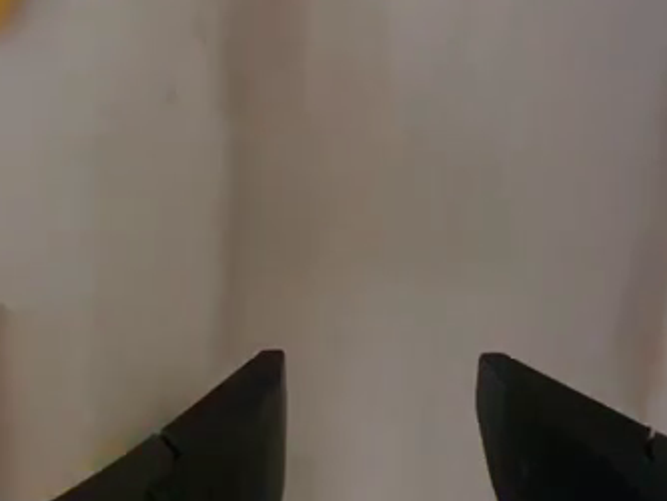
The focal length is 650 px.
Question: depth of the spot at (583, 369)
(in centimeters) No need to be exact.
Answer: 21

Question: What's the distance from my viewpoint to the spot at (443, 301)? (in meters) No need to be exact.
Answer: 0.21

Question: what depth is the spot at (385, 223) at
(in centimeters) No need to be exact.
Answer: 20

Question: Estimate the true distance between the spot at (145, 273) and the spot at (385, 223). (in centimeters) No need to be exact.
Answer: 8

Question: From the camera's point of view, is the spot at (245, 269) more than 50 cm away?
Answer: no

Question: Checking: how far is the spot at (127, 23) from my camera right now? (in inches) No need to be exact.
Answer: 8

